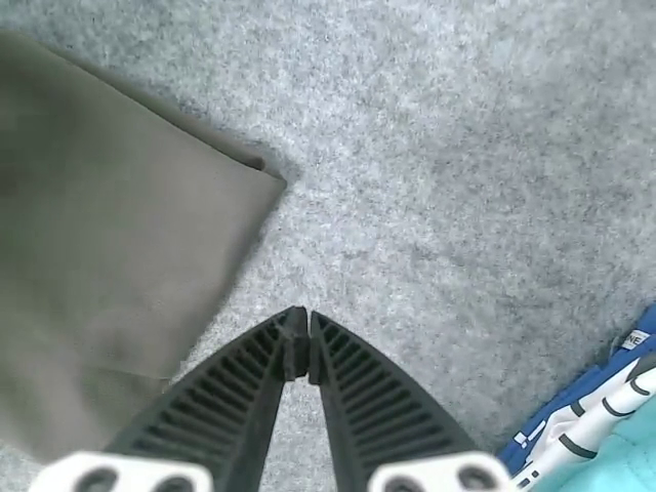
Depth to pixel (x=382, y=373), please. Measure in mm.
102 mm or so.

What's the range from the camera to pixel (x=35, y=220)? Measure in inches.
Roughly 8.0 in.

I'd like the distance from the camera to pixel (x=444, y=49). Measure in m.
Approximately 0.189 m.

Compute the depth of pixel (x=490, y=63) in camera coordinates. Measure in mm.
Its depth is about 191 mm.

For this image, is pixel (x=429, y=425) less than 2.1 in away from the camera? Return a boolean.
False

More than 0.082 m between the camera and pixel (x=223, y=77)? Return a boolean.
True

